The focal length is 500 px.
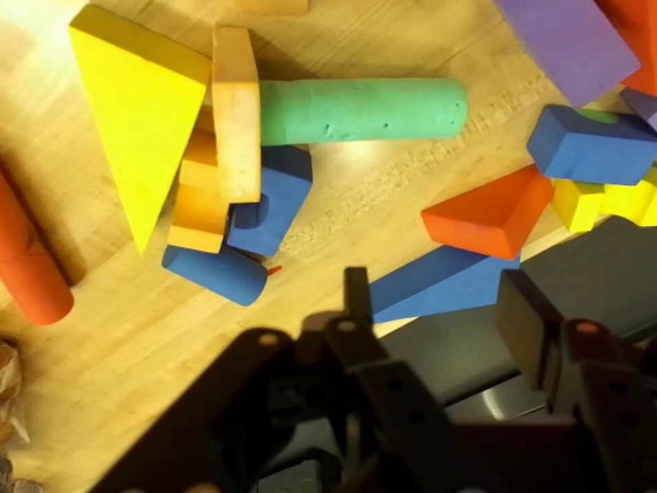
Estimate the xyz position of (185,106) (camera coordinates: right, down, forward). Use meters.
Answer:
(-0.081, -0.080, 0.290)

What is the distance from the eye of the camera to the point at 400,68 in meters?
0.321

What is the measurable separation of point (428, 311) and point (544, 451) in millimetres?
350

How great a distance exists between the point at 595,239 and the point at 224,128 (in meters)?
1.793

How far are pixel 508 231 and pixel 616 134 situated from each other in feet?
0.304

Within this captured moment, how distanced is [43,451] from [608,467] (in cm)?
69.8

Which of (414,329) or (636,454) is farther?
(414,329)

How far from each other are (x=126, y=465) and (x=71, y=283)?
1.300 feet

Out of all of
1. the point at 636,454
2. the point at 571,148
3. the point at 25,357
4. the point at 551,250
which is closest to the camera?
the point at 636,454

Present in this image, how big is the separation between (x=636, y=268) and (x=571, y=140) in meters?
1.852

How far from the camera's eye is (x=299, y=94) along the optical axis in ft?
0.934

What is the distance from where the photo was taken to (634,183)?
1.130 feet

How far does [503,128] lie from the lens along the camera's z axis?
355mm

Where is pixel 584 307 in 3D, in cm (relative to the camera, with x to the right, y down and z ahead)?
(103.9, 24.6, 200.3)

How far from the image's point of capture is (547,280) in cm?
188.1

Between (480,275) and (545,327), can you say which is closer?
(545,327)

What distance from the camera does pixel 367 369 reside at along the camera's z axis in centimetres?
9.9

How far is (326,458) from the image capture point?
267.9cm

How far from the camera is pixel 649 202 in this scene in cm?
36.1

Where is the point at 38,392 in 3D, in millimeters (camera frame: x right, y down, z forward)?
(-301, 152, 534)

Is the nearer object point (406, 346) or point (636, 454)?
point (636, 454)

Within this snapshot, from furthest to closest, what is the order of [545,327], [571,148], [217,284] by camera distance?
[217,284] → [571,148] → [545,327]

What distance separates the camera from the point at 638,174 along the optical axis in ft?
1.115
